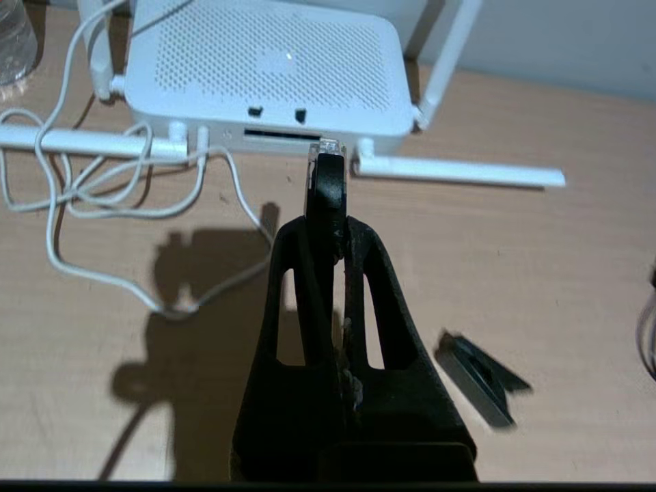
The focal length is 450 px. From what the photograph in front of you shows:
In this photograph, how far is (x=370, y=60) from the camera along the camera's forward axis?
0.341 metres

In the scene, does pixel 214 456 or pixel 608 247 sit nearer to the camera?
pixel 214 456

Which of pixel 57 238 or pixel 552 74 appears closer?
pixel 57 238

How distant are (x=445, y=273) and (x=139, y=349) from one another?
0.212 metres

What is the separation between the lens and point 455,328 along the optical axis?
30.7cm

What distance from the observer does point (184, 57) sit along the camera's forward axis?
30.3 cm

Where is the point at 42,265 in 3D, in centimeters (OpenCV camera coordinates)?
(-17.9, 1.2, 26.0)

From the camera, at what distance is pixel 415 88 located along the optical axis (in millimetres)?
403

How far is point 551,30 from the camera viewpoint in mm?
413

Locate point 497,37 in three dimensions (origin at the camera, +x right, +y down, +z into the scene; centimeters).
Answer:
(15.0, -18.7, 41.4)

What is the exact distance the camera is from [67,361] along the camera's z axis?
0.242m

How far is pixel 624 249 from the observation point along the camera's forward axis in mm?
378

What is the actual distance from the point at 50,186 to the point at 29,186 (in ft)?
0.109

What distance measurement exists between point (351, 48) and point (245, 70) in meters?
0.087

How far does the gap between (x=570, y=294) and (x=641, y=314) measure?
0.190 feet

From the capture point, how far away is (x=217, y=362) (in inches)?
10.27

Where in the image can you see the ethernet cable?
[238, 190]

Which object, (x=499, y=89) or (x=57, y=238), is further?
(x=499, y=89)
